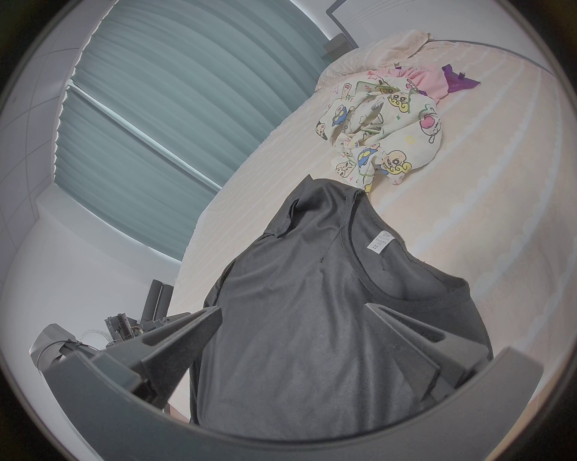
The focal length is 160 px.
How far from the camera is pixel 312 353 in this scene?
16.1cm

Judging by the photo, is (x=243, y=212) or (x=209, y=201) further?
(x=209, y=201)

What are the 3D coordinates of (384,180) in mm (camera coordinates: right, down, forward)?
(150, -78, 213)

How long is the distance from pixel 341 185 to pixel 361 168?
0.124 feet

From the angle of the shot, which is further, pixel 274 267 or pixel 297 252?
pixel 274 267

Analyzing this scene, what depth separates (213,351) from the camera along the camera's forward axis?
28.9cm

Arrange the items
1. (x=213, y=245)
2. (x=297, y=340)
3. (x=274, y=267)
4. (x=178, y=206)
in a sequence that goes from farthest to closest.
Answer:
(x=178, y=206)
(x=213, y=245)
(x=274, y=267)
(x=297, y=340)

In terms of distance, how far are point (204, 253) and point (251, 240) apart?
1.380ft

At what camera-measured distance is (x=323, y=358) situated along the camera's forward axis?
15.0cm

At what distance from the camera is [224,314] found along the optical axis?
329 mm

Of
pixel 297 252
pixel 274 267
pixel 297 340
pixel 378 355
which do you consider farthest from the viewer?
pixel 274 267

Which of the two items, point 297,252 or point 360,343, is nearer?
point 360,343

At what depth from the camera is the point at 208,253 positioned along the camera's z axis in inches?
25.46

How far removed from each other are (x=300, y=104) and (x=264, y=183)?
1.169 meters

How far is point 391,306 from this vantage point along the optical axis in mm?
134

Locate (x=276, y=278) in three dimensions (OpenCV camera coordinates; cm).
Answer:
(-1.9, 8.4, 26.6)

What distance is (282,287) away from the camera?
24.8 centimetres

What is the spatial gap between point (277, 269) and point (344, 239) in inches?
5.12

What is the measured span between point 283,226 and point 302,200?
64mm

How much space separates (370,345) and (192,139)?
176.5 cm

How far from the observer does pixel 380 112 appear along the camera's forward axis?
192mm

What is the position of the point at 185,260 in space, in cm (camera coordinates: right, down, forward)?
(-74.5, 21.2, 99.9)

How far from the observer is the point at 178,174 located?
1.391 metres
